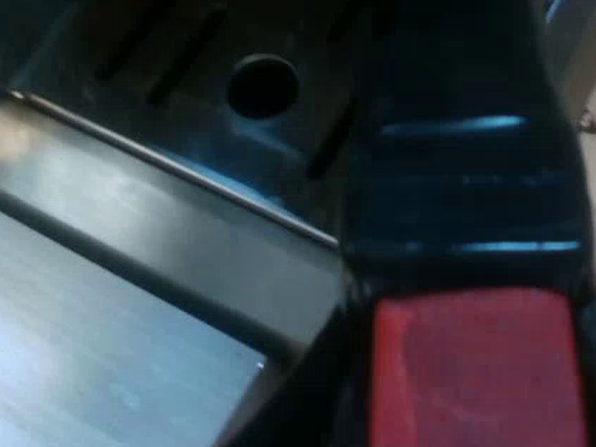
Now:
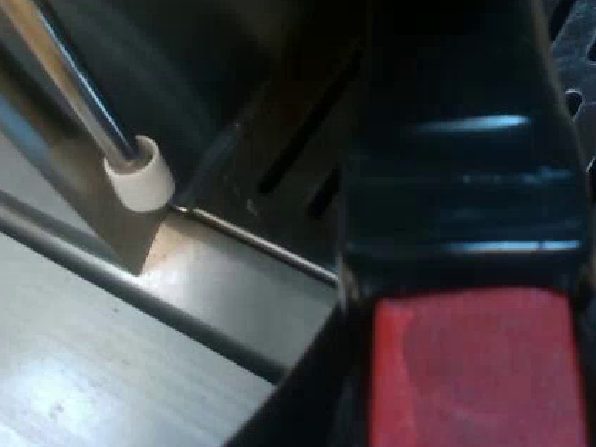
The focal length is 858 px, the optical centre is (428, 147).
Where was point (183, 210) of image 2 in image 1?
[19, 96]
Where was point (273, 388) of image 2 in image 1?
on the gripper
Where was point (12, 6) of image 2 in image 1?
out of view
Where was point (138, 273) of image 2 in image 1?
out of view
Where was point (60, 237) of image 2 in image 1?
out of view
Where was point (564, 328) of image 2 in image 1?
on the gripper
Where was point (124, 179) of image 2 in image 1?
out of view
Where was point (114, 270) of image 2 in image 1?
out of view
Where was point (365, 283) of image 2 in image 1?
on the gripper
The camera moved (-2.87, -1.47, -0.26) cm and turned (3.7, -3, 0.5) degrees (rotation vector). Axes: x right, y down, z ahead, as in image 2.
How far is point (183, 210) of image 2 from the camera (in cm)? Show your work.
In image 1: (19, 96)
Lens distortion: small
With the camera's turn undone = (19, 96) rotated by (-3.7, 3, -0.5) degrees = (73, 155)
Parallax in x = 73 - 183 = -110 px
Pixels from centre = 73 - 428 = -355 px
Depth = (focal length · move right - pixels from centre · move ahead) / parallax = (858 · (-2.87) - (-355) · (-0.26)) / (-110) = (-2462.46 - 92.3) / (-110) = -2554.76 / (-110) = 23.2 cm
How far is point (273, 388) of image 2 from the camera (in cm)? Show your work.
In image 1: it moves with the camera, so can't triangulate
Depth by eye ≈ 8.8 cm
